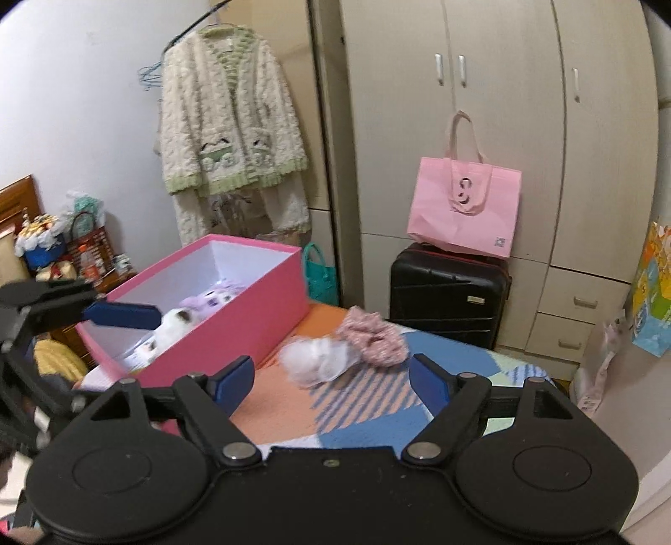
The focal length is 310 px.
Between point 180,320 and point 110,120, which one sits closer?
point 180,320

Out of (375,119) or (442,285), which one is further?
(375,119)

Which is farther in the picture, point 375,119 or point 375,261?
point 375,261

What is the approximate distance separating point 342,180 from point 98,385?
1.179 metres

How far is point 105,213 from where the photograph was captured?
1219 mm

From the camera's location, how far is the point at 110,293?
0.377 meters

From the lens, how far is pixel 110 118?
105.7cm

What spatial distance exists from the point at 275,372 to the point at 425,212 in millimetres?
691

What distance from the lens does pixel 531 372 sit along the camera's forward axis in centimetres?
33.9

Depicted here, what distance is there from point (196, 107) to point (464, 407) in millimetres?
1115

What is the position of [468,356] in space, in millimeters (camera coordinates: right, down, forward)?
(183, 89, 382)

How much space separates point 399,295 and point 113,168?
1.426 metres

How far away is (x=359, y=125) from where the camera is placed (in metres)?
0.969

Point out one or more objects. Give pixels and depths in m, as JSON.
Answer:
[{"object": "fluffy cardigan", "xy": [231, 125], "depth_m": 0.954}, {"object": "patchwork mat", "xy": [378, 419], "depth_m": 0.314}, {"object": "wardrobe", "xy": [482, 125], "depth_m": 0.764}, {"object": "pink box", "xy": [235, 331], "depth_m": 0.350}, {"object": "black suitcase", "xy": [449, 293], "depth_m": 0.853}, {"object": "pink tote bag", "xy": [466, 214], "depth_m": 0.815}]

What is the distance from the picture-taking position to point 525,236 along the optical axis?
2.811 feet

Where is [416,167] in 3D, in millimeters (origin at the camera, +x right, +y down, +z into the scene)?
(281, -399, 945)

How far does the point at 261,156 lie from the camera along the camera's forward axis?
1.091 m

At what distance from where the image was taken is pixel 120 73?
981mm
